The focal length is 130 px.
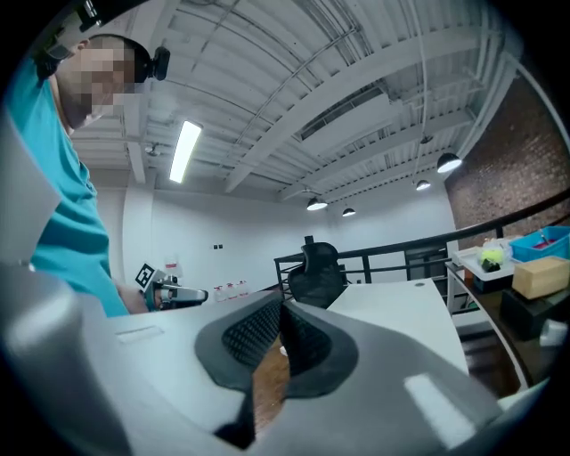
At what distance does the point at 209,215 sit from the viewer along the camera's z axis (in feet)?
9.451

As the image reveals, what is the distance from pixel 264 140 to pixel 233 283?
3115 mm

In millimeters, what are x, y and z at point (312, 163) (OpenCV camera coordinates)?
(692, -1459, 3207)

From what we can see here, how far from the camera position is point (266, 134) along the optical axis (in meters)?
2.237

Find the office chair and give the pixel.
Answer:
[316,276]

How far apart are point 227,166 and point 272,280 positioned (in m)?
3.059

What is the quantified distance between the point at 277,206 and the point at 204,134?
269.3cm

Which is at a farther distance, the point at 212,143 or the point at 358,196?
the point at 358,196

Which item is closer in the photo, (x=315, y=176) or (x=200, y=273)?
(x=200, y=273)

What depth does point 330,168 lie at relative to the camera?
331.7 centimetres

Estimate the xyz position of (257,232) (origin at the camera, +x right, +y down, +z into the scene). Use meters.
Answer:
(-0.703, 0.298, 3.509)

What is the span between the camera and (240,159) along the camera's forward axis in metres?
2.773

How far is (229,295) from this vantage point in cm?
273.1

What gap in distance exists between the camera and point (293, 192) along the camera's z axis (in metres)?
4.060

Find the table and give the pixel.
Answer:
(401, 312)

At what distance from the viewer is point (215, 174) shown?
10.046 feet

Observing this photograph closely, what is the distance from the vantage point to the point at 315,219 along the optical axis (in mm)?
4878

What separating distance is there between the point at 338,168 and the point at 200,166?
3.332 metres

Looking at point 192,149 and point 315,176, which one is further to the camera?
point 315,176
